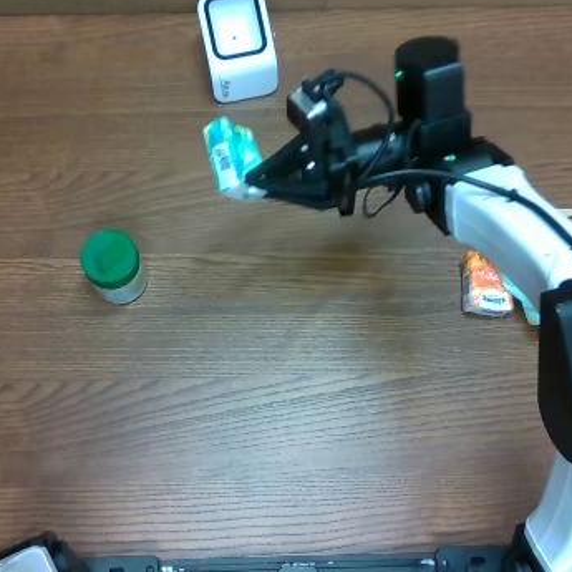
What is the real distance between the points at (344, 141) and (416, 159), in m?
0.070
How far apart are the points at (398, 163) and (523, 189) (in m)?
0.143
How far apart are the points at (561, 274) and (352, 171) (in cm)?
23.8
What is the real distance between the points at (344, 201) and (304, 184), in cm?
6.1
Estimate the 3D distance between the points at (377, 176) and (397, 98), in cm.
7.5
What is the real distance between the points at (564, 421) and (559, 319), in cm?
8.3
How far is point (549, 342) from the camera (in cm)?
50.2
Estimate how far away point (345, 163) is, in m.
0.688
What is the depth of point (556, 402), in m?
0.519
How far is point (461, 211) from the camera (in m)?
0.636
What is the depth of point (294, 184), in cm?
72.3
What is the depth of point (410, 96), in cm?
69.1
